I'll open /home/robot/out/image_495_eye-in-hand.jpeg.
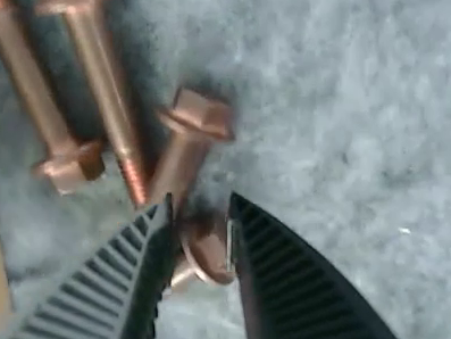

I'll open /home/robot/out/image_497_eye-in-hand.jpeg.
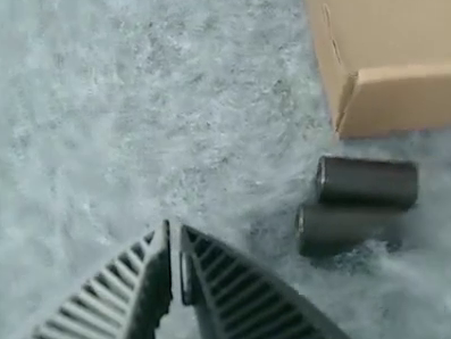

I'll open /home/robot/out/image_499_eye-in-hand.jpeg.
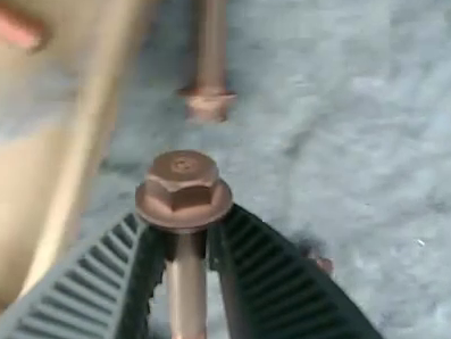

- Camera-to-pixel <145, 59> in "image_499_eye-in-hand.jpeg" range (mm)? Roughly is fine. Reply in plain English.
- Pixel <145, 59> in "image_499_eye-in-hand.jpeg" sits about 162 mm away.
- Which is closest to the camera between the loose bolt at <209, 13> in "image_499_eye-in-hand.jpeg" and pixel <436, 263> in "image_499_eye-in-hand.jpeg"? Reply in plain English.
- The closer one is the loose bolt at <209, 13> in "image_499_eye-in-hand.jpeg".
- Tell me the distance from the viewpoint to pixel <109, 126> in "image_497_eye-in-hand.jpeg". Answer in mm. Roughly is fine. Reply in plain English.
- Close to 193 mm.
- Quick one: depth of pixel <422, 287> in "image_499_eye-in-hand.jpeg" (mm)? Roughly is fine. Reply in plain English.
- About 188 mm from the camera.
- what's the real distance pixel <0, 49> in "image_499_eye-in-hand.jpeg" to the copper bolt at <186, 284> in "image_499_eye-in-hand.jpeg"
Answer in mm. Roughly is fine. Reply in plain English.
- It's about 110 mm.
